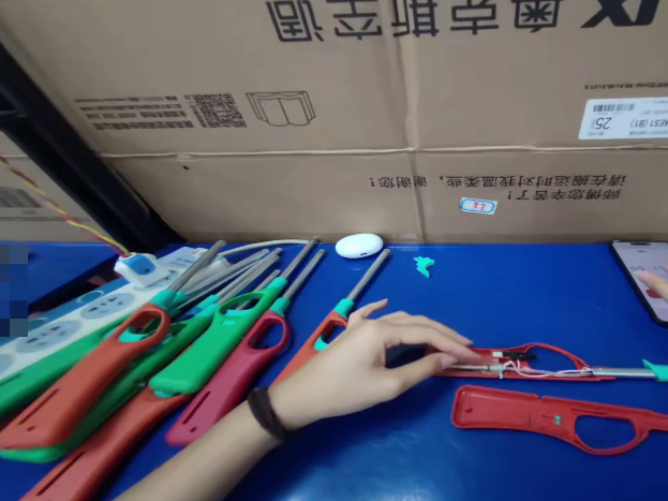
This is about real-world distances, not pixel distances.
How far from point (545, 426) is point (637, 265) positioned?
0.836 ft

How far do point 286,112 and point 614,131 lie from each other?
32.5 centimetres

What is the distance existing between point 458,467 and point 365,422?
0.249 ft

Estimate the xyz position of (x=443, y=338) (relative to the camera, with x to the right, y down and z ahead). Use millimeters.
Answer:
(82, 89, 253)

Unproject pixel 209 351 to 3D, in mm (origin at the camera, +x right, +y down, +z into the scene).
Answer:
(-93, 109, 346)

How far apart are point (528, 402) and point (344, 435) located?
0.14 m

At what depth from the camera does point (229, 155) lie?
1.424ft

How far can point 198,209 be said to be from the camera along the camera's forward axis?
537 millimetres

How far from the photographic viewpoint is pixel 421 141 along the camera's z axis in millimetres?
339

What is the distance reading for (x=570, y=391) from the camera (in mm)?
229

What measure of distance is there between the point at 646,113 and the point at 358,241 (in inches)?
14.40

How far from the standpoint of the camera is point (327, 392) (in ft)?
0.75

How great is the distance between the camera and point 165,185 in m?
0.51

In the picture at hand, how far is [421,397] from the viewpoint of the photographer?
0.27 metres

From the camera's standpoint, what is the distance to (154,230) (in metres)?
0.58

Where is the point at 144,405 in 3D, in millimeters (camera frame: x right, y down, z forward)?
(-128, 150, 329)

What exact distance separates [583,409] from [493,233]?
268mm

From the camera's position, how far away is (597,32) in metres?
0.23
